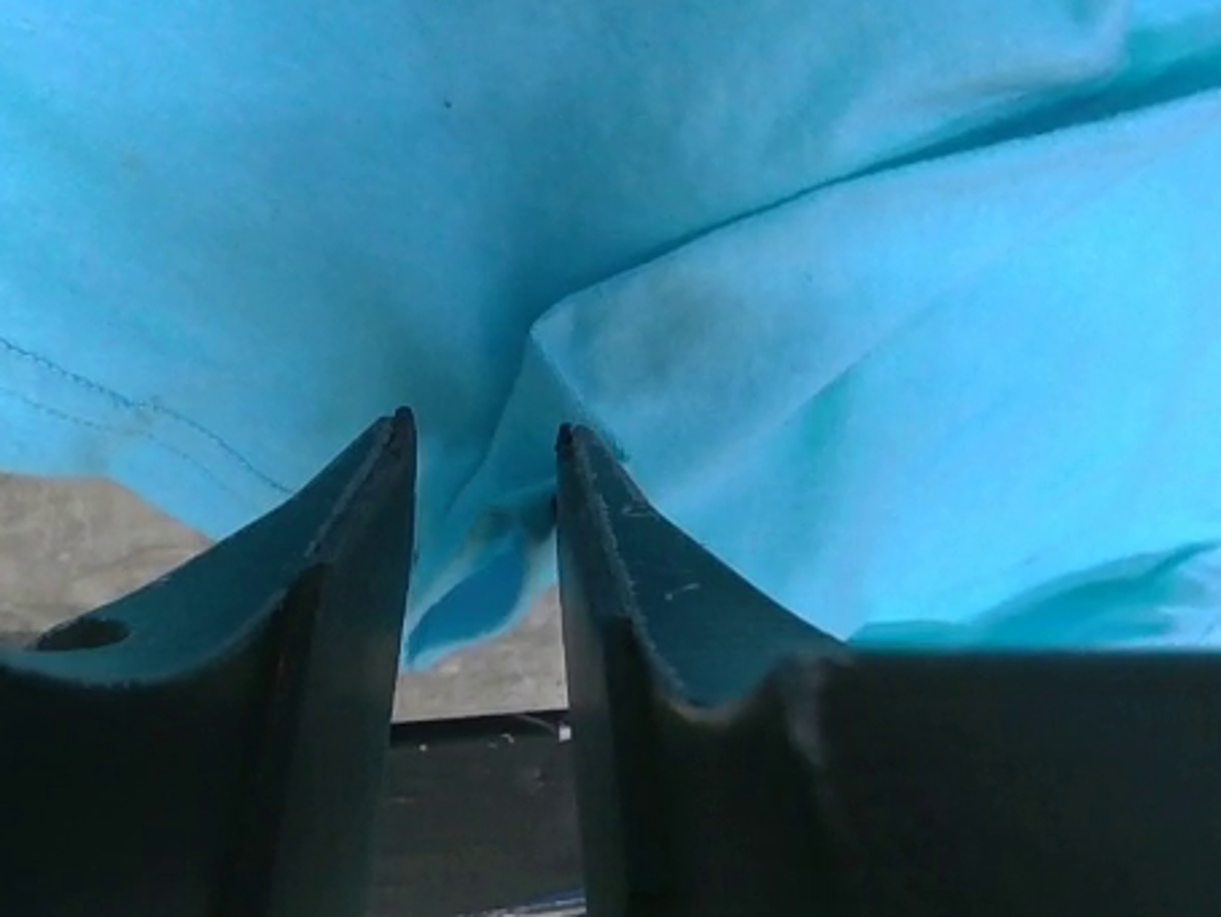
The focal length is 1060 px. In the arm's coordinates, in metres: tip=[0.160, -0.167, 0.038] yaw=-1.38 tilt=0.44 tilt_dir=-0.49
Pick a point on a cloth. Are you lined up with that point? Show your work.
Cloth: at (832, 84)
Spot straight below the gripper: (444, 345)
Error right in the picture: about 0.058 m
Error up in the picture: about 0.042 m
Picture right, in the arm's axes = (cos(yaw), sin(yaw)) = (cos(-1.38), sin(-1.38)) = (0.190, -0.982)
Picture up, in the arm's axes = (-sin(yaw), cos(yaw)) = (0.982, 0.190)
Move = error right * picture right + error up * picture up = 0.058 * (0.190, -0.982) + 0.042 * (0.982, 0.190) = (0.052, -0.049) m
Target = tip + move = (0.160, -0.167) + (0.052, -0.049) = (0.212, -0.216) m
Length of the move = sqrt(0.052^2 + (-0.049)^2) = 0.071 m
Lined up (within 0.02 m)? 0.071 >= 0.02, so no
